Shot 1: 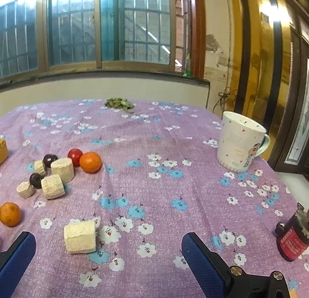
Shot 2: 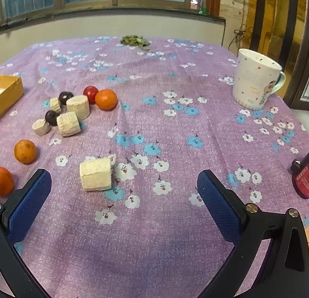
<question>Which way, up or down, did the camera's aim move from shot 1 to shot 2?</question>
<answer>down</answer>
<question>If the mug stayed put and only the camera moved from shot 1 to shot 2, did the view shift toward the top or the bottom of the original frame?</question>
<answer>the bottom</answer>
